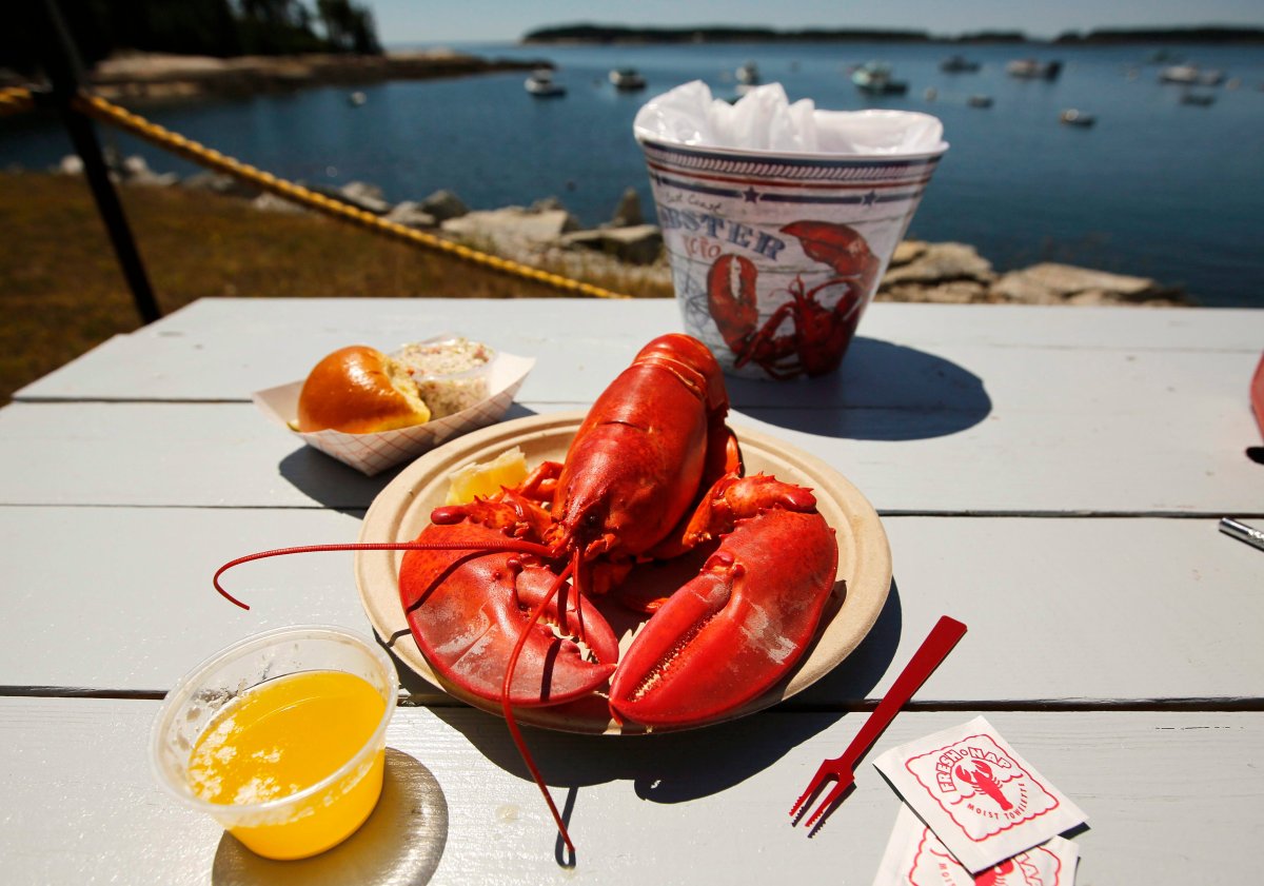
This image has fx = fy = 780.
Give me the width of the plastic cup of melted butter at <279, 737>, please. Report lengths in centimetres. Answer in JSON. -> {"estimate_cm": 7.8}
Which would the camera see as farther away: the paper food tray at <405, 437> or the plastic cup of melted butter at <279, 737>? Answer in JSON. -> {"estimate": "paper food tray"}
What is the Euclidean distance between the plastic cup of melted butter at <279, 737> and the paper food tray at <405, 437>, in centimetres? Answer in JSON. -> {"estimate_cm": 17.8}
